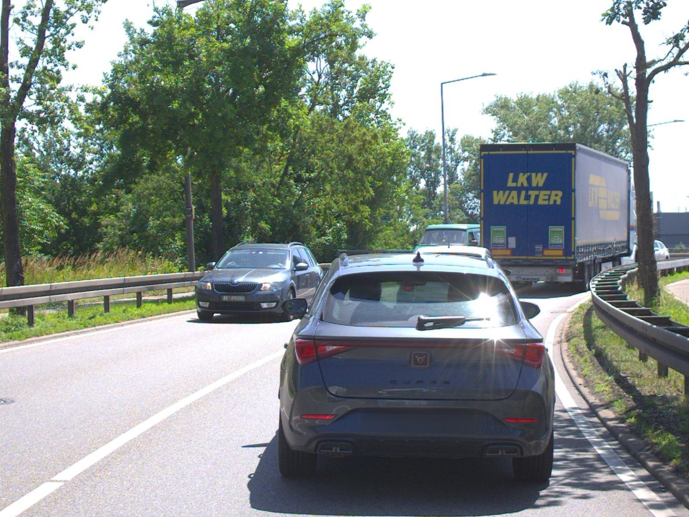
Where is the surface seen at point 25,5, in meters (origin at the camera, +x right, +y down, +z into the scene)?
(-5.50, -4.34, 26.21)

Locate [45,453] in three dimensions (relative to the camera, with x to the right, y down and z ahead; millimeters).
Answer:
(-2132, 1380, 10841)

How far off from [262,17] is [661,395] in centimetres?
2478

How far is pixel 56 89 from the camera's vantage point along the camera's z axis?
26.0m

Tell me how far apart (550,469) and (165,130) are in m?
29.7

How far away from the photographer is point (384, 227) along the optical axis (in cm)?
5966

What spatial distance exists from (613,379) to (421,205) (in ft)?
172

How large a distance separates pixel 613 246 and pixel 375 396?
123ft

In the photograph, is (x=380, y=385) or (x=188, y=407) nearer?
(x=380, y=385)

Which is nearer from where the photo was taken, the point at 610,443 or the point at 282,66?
the point at 610,443

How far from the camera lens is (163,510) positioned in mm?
8659

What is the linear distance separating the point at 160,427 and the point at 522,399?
15.3 feet

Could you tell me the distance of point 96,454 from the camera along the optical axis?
1082cm

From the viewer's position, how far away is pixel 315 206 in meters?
53.1

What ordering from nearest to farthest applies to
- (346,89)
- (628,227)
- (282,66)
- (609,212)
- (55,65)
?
1. (55,65)
2. (282,66)
3. (609,212)
4. (628,227)
5. (346,89)

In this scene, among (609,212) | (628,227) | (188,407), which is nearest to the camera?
(188,407)

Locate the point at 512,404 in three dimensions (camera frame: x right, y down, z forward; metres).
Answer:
(0.94, 0.81, 8.54)

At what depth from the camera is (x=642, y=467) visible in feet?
34.7

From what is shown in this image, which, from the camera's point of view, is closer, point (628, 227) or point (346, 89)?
point (628, 227)

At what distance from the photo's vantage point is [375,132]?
5310cm

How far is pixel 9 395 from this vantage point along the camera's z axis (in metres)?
14.6

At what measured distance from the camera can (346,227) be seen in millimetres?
62894

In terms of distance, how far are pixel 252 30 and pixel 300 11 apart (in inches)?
56.0
